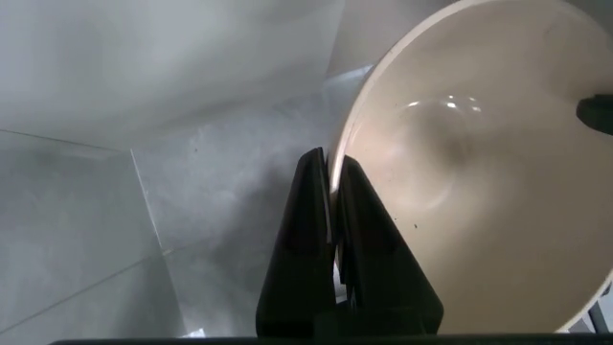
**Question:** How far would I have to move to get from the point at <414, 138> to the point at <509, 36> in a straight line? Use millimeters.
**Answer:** About 62mm.

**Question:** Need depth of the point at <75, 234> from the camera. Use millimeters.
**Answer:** About 445mm.

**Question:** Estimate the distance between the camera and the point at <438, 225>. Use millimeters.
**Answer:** About 180mm.

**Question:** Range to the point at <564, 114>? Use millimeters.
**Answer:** About 150mm.

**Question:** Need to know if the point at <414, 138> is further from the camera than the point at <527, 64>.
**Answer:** Yes.

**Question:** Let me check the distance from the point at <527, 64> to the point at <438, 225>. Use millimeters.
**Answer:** About 92mm.

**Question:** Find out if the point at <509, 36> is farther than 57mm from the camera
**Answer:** Yes.

